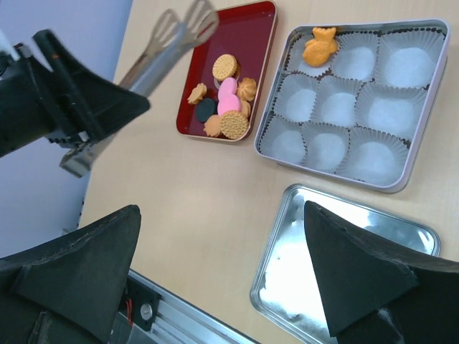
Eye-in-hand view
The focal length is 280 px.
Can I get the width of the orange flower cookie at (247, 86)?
I'd estimate 0.029 m.
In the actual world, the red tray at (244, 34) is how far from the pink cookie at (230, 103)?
Looks like 0.144 m.
